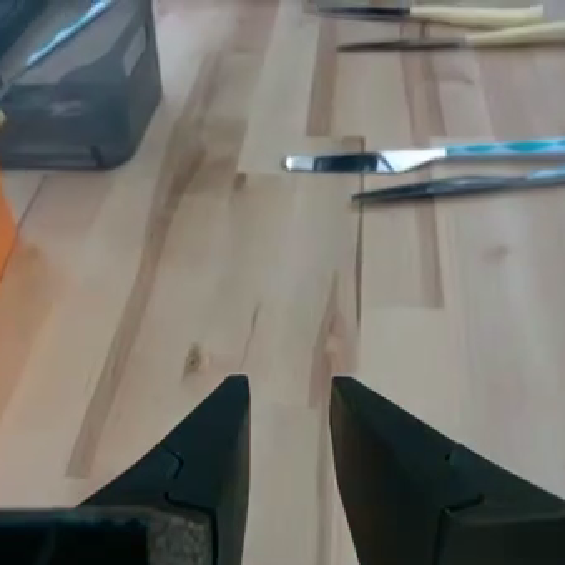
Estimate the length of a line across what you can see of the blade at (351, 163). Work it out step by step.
Actual size ≈ 10.2 cm
Endpoints: (283, 166), (434, 160)
Size in pixels = √((434 - 283)² + (166 - 160)²) = 151 px
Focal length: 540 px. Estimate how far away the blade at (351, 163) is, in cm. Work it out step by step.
Depth = focal length · actual size / size in pixels = 540 · 10.2 / 151 = 36.5 cm
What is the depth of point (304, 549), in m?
0.217
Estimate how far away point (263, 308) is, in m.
0.297
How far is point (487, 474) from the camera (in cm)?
6.6
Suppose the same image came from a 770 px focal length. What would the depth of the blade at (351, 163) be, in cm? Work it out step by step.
Depth = focal length · actual size / size in pixels = 770 · 10.2 / 151 = 52.0 cm
